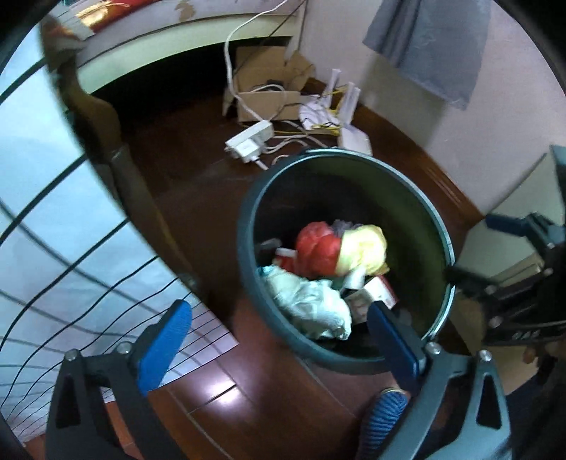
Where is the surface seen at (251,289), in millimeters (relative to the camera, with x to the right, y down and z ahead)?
(-19, 37, 162)

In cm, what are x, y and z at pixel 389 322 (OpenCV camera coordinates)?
(5.2, 3.8, 8.5)

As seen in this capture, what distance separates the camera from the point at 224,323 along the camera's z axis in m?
0.375

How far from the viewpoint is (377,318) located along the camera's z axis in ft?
0.310

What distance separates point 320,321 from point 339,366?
83 millimetres

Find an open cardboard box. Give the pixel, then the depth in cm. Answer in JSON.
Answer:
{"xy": [269, 92], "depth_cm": 53.9}

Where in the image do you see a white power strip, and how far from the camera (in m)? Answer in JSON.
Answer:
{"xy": [251, 140], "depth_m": 0.516}

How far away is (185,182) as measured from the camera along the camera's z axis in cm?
50.5

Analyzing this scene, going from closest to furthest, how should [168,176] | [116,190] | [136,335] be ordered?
[136,335] < [116,190] < [168,176]

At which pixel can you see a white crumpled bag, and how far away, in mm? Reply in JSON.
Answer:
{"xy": [311, 304], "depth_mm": 223}

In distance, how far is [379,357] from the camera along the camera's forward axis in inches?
5.66

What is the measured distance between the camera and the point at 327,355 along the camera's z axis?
14.3cm

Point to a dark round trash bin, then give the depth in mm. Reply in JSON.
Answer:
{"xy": [407, 191], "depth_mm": 235}

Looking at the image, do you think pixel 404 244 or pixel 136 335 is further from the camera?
pixel 404 244

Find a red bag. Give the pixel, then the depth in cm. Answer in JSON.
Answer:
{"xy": [315, 248], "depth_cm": 29.7}

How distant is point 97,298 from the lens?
0.314 ft

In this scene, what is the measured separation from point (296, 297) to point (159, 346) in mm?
184

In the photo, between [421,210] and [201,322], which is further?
[201,322]

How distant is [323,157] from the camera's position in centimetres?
23.5

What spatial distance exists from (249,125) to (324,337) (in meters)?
0.637

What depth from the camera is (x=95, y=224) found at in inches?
2.65
